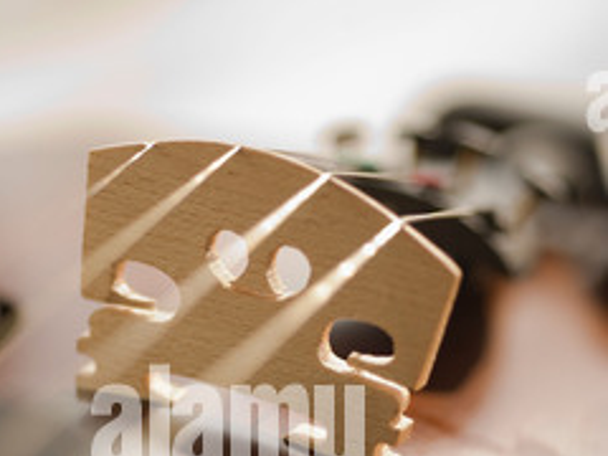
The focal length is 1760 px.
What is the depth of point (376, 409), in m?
0.18
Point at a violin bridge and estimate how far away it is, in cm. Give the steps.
Location: (259, 285)
Edge pixels: (87, 219), (437, 350)
Size in the image = sqrt((437 - 87)**2 + (350 - 219)**2) = 374 px
Real size ~ 3.9 cm
Depth = focal length * real size / size in the image = 1760 * 3.9 / 374 = 18.4 cm
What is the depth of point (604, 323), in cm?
23.2
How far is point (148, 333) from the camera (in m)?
0.19
